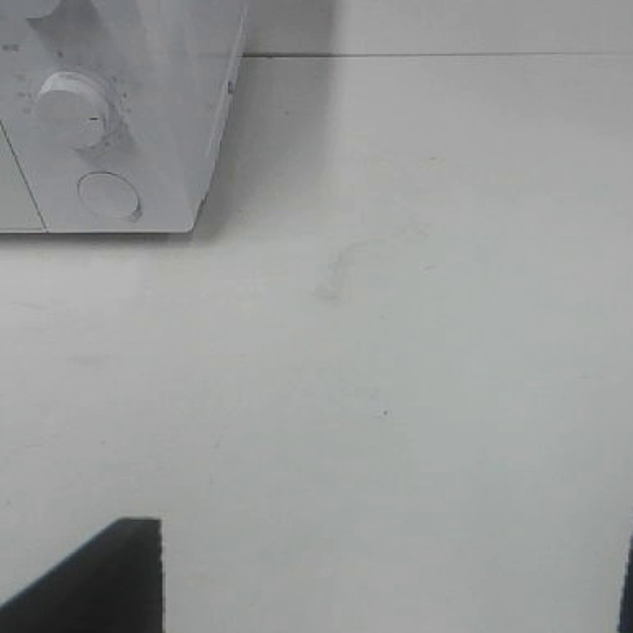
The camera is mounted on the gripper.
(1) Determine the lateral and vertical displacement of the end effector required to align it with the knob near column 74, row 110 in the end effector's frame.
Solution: 16.0 cm to the left, then 4.1 cm up
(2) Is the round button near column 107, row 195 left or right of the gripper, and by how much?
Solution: 16.4 cm to the left
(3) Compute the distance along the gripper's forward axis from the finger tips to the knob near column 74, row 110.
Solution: 35.3 cm
